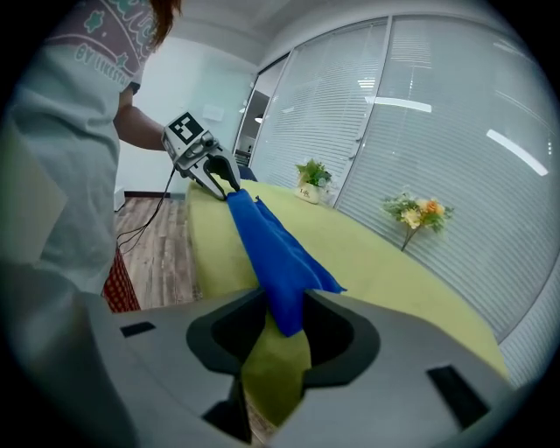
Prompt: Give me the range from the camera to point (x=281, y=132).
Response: 97.0 cm from the camera.

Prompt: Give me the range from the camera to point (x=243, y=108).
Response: 162.1 cm from the camera.

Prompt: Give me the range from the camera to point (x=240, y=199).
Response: 25.6 cm from the camera.

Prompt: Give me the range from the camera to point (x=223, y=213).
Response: 23.1 cm from the camera.

